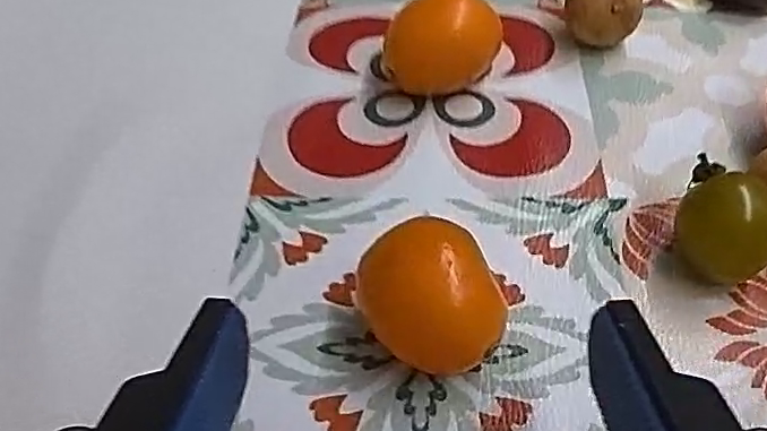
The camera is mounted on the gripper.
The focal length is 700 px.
Which direction, right or left, would a robot push the big tangerine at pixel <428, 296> to get it to the green fruit at pixel <730, 221>?
A: right B: left
=> A
For the green fruit at pixel <730, 221> to reach the big tangerine, which vertical direction in the image does it need to move?
A: up B: down
=> B
Would the robot find the big tangerine narrow enough for its fingers, which open to 12 mm?
A: No B: Yes
=> A
